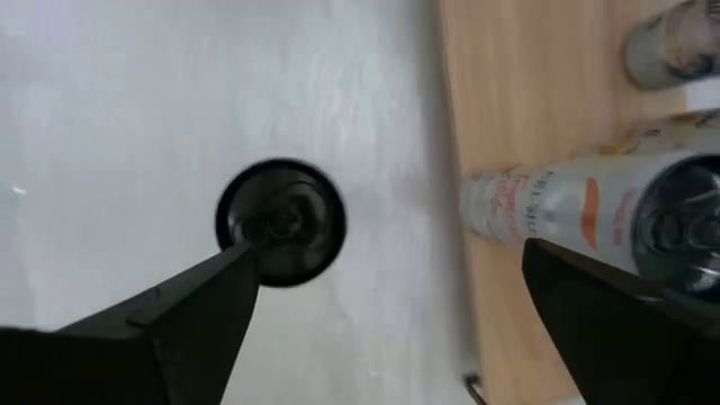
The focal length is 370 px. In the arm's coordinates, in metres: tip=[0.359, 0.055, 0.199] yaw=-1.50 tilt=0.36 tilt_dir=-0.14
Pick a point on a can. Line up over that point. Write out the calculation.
Can: pixel (673, 43)
Spot straight below the gripper: (350, 221)
Error right in the picture ≈ 0.212 m
Error up in the picture ≈ 0.126 m
Picture right, in the arm's axes = (cos(yaw), sin(yaw)) = (cos(-1.50), sin(-1.50)) = (0.071, -0.997)
Picture up, in the arm's axes = (-sin(yaw), cos(yaw)) = (0.997, 0.071)
Move = error right × picture right + error up × picture up = 0.212 × (0.071, -0.997) + 0.126 × (0.997, 0.071) = (0.141, -0.202) m
New position = tip + move = (0.359, 0.055) + (0.141, -0.202) = (0.500, -0.147) m
Length of the move = √(0.141² + (-0.202)²) = 0.246 m
Lined up before the move (within 0.02 m)? 0.246 ≥ 0.02, so no
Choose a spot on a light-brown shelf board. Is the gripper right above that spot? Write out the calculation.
Light-brown shelf board: pixel (546, 100)
Spot straight below the gripper: (350, 221)
Error right in the picture ≈ 0.145 m
Error up in the picture ≈ 0.095 m
Picture right, in the arm's axes = (cos(yaw), sin(yaw)) = (cos(-1.50), sin(-1.50)) = (0.071, -0.997)
Picture up, in the arm's axes = (-sin(yaw), cos(yaw)) = (0.997, 0.071)
Move = error right × picture right + error up × picture up = 0.145 × (0.071, -0.997) + 0.095 × (0.997, 0.071) = (0.105, -0.138) m
New position = tip + move = (0.359, 0.055) + (0.105, -0.138) = (0.464, -0.083) m
Length of the move = √(0.105² + (-0.138)²) = 0.173 m
Lined up (within 0.02 m)? 0.173 ≥ 0.02, so no
